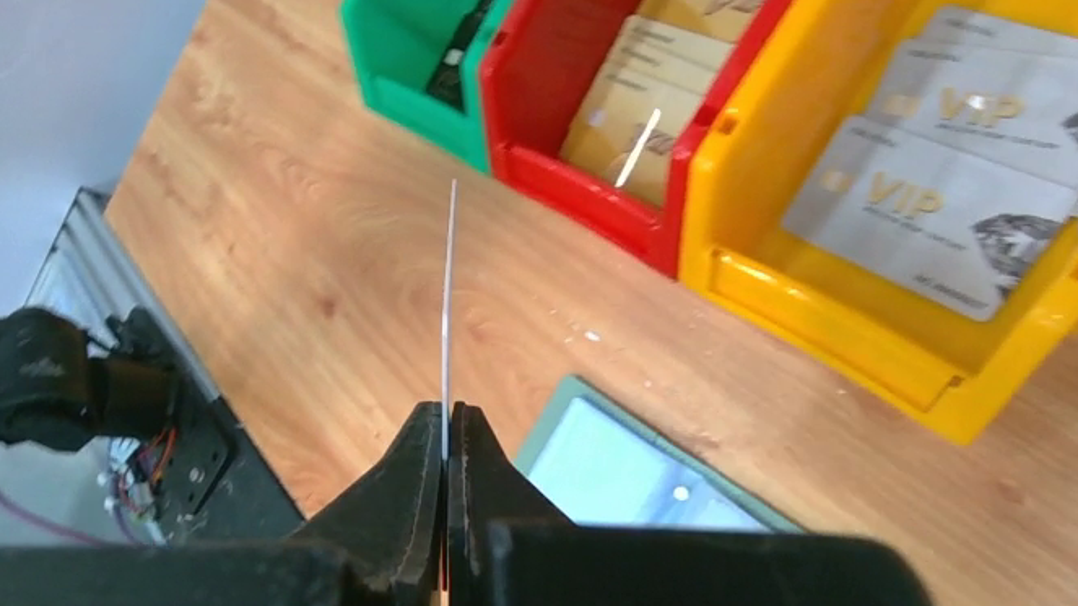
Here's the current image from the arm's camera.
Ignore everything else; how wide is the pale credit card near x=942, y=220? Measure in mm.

approximately 54 mm

